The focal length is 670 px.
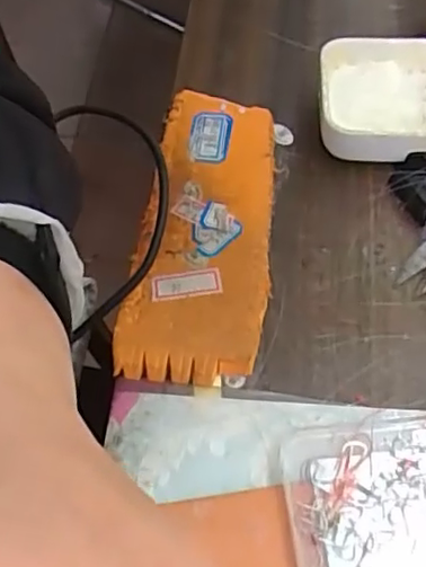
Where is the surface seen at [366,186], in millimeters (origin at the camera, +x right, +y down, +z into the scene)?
(87, -56, 385)

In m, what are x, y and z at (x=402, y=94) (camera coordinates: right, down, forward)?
(0.116, -0.116, 0.413)

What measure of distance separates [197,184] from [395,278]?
0.118 m

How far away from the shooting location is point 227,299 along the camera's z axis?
32.9cm

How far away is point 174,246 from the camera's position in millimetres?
350

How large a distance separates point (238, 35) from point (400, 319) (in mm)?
256

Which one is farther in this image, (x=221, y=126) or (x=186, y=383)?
(x=221, y=126)

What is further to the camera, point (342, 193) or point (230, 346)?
point (342, 193)

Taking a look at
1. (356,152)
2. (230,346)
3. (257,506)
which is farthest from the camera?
(356,152)

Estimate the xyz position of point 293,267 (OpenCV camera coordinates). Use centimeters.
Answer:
(4.2, -0.9, 35.5)

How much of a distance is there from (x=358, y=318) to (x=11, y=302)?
0.631 ft

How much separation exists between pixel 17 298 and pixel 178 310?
13.3cm

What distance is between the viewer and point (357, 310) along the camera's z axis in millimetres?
340

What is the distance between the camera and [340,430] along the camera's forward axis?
297 mm

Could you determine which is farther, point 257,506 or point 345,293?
point 345,293

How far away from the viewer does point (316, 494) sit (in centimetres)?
28.3

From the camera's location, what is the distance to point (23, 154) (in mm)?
253

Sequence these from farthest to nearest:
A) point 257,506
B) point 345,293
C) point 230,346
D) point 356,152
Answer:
1. point 356,152
2. point 345,293
3. point 230,346
4. point 257,506

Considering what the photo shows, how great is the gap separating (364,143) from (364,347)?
0.119m

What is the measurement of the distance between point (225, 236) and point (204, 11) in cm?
23.5

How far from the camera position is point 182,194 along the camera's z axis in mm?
371

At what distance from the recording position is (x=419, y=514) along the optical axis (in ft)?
0.919

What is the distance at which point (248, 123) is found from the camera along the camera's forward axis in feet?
1.307
